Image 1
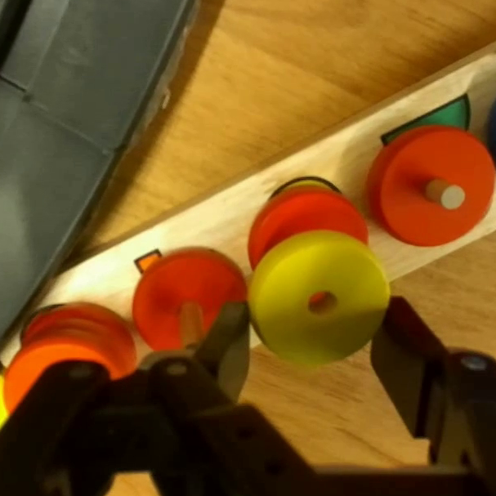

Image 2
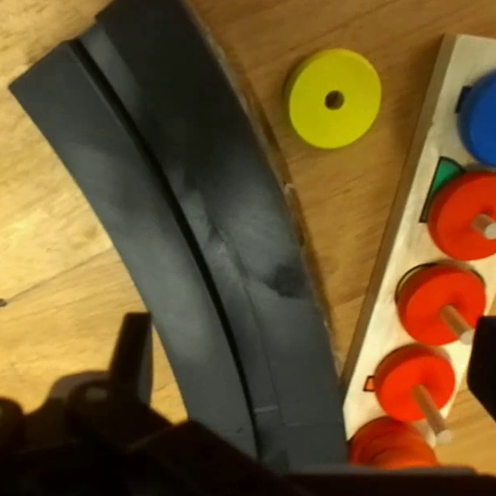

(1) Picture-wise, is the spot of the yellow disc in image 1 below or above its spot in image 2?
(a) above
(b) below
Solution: b
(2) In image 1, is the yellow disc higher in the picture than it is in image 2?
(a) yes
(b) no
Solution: b
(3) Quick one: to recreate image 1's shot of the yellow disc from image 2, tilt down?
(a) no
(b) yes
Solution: a
